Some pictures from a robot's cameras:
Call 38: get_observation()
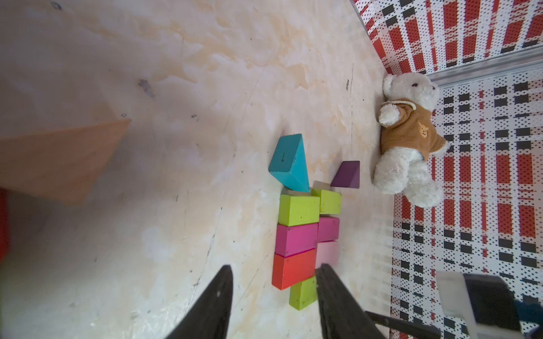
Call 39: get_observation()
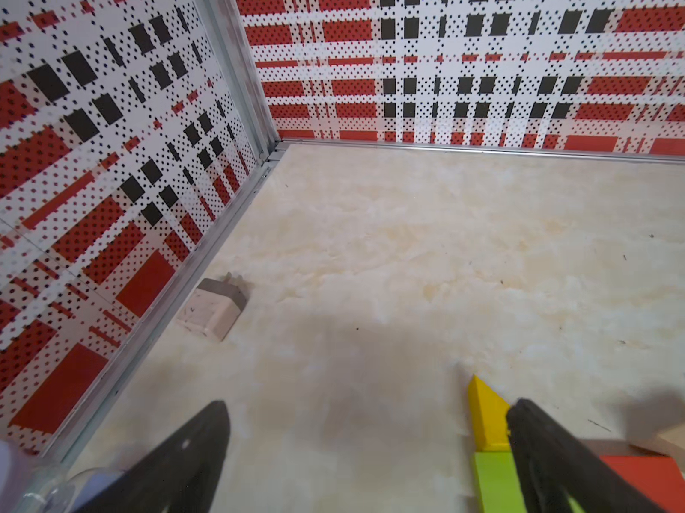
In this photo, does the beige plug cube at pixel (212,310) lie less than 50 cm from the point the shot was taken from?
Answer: yes
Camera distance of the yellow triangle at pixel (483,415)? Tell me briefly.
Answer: 17.9 cm from the camera.
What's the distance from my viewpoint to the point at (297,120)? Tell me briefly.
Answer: 50.2 cm or so.
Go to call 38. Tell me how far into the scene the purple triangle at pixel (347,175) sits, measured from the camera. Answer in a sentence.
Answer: I'd estimate 29.1 cm.
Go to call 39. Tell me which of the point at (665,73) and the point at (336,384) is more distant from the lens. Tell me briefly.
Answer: The point at (665,73).
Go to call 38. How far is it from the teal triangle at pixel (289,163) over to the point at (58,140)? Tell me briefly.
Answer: 14.5 cm or so.
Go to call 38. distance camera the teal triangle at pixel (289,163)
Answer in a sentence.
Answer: That's 18.1 cm.
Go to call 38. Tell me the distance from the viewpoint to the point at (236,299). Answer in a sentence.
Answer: It's about 16.7 cm away.
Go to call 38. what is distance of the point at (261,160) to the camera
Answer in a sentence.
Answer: I'd estimate 18.8 cm.
